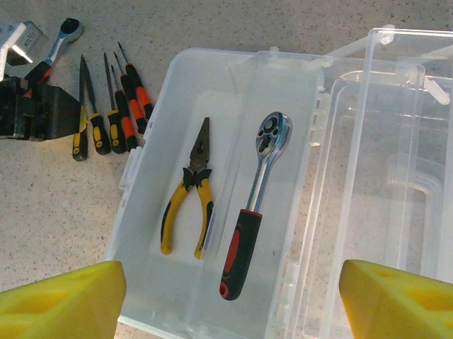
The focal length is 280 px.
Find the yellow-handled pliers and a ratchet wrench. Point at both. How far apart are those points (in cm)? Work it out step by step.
Yellow-handled pliers: at (195, 174), depth ≈ 31.2 cm
Ratchet wrench: at (274, 132), depth ≈ 22.2 cm
Gap across the image ≈ 8.1 cm
Depth gap = 31.2 − 22.2 = 9.0 cm
Straight-line distance = √(gap across the image² + depth gap²) = √(8.1² + 9.0²) = 12.1 cm
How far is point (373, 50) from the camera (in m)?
0.187
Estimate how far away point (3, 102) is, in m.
0.266
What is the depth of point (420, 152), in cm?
28.2
